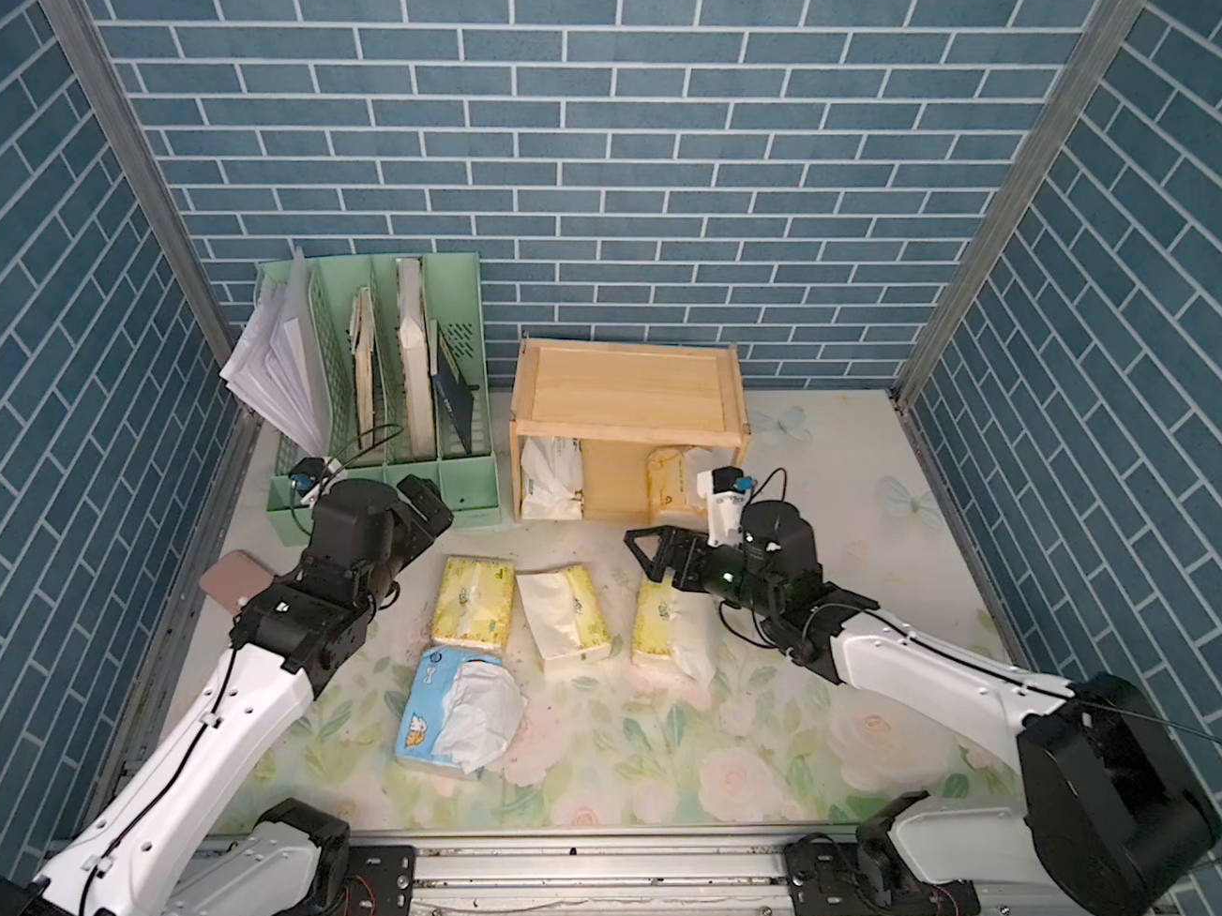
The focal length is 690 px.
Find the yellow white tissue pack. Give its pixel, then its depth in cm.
(565, 618), 91.0 cm
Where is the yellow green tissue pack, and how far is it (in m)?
(472, 606), 0.919 m
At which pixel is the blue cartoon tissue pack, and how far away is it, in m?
(461, 711), 0.811 m
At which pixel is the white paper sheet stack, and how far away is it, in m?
(281, 363), 0.903 m
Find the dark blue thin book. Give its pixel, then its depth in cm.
(456, 398), 104.4 cm
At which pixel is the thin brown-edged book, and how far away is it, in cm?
(364, 317), 103.1 cm
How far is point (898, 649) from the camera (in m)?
0.57
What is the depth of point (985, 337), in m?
1.07
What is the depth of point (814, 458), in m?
1.18
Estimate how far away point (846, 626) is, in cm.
62.0
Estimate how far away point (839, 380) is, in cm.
127.9
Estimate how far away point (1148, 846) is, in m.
0.43
